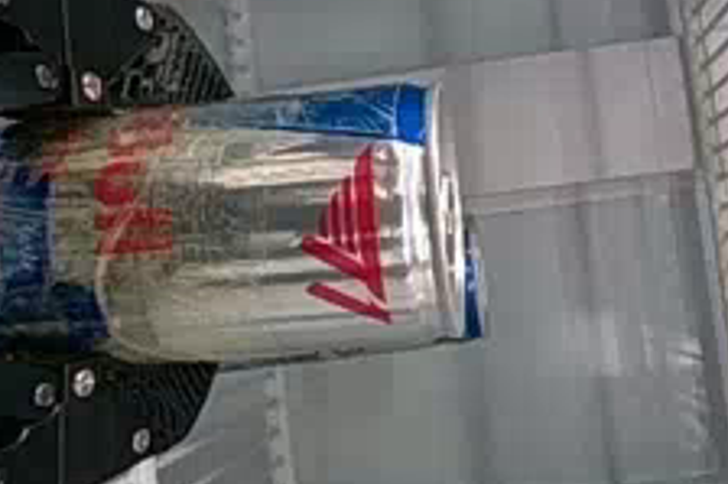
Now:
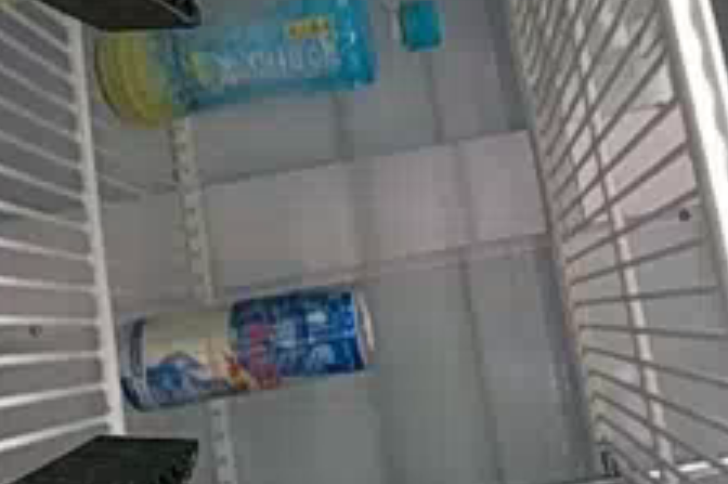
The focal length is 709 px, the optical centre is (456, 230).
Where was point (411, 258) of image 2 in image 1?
[517, 195]
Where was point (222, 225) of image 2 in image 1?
hidden
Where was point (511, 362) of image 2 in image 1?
[639, 333]
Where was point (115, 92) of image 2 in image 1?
out of view
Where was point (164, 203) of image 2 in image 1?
hidden
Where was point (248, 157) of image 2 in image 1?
[317, 60]
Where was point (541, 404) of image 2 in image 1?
[674, 388]
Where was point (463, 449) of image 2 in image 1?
[572, 439]
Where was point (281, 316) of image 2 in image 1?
hidden
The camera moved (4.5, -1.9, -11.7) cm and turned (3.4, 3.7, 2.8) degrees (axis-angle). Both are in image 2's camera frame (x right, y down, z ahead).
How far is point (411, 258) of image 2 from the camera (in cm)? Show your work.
Same point in image 1: (517, 195)
Lens distortion: small
With the camera's turn undone = (517, 195) rotated by (-3.4, -3.7, -2.8) degrees = (470, 235)
Disparity in x = 470 - 411 = 59 px
Pixels from centre = 470 - 456 = 14 px
Depth = (focal length × move right - pixels from centre × move ahead) / disparity = (709 × 4.5 - 14 × (-11.7)) / 59 = (3190.5 - (-163.8)) / 59 = 3354.3 / 59 = 56.9 cm
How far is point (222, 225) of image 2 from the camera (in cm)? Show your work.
Same point in image 1: hidden, so can't triangulate
Depth ≈ 55.6 cm
